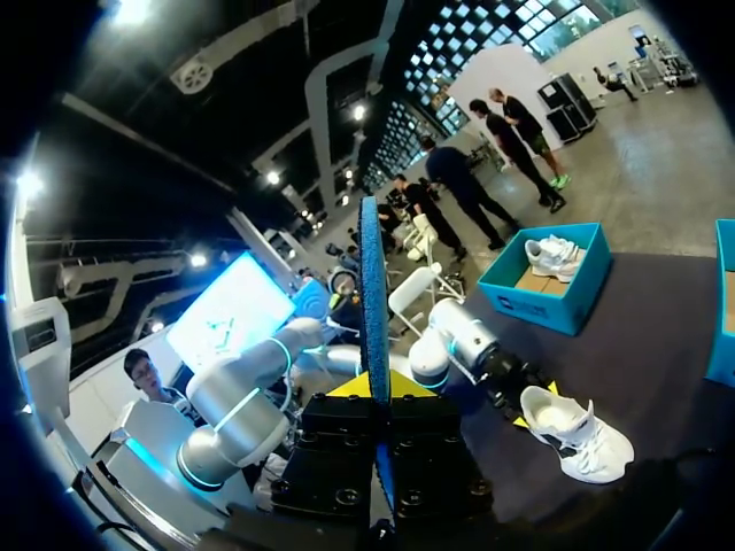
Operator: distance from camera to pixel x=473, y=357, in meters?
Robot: The depth is 0.500 m.
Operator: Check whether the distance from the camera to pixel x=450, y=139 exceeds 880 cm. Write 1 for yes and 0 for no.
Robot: 0
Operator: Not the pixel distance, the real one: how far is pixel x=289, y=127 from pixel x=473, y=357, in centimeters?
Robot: approx 608.1 cm
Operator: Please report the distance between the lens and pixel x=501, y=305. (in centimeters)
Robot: It's 74.6 cm away.
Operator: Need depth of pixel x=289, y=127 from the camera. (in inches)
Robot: 180.0 in or so.
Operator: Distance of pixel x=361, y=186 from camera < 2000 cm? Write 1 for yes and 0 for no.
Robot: 1
